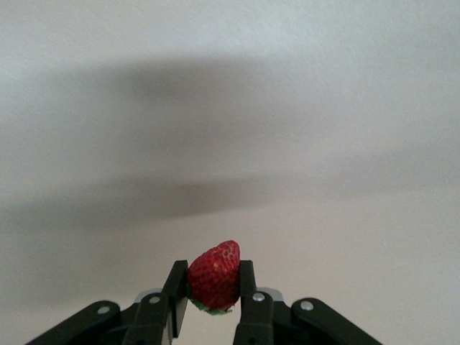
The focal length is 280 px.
Operator: Does the strawberry at (x=213, y=281) stretch wider than 1 cm?
Robot: yes
